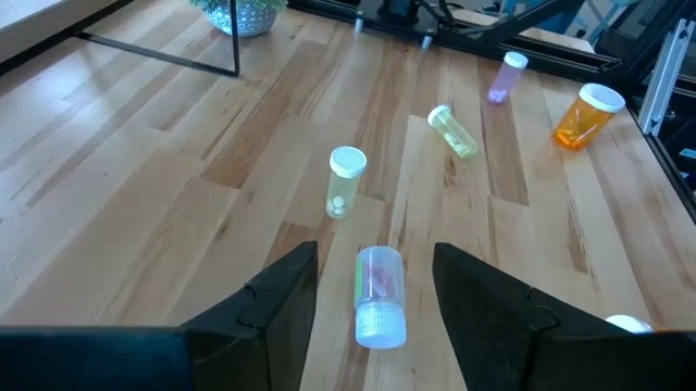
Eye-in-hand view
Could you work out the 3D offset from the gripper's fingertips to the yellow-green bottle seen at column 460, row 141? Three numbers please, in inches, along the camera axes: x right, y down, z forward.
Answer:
(4.3, -3.2, 10.7)
